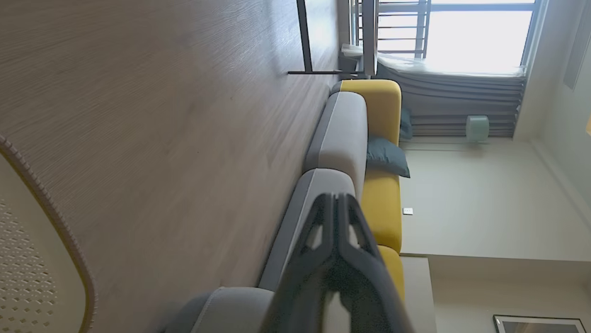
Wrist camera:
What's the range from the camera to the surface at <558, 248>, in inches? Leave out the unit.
85.2
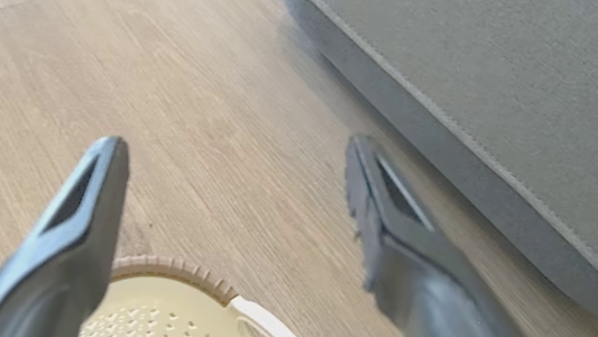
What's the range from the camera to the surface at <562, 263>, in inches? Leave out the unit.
20.0
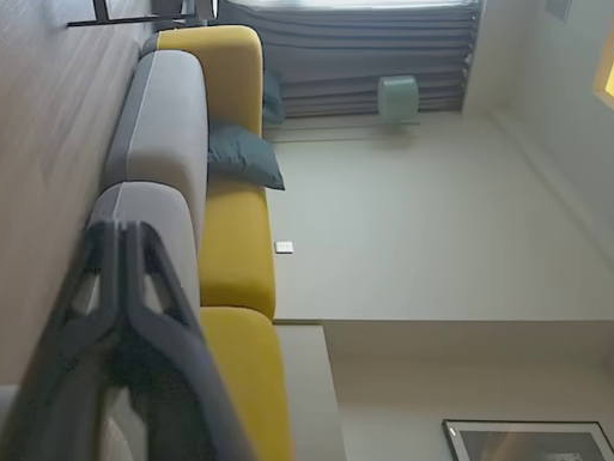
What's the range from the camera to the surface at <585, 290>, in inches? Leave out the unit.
109.6
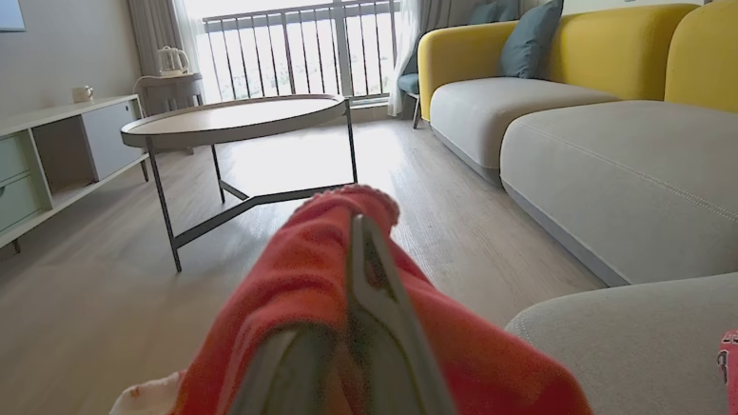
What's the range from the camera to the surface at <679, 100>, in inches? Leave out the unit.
55.5
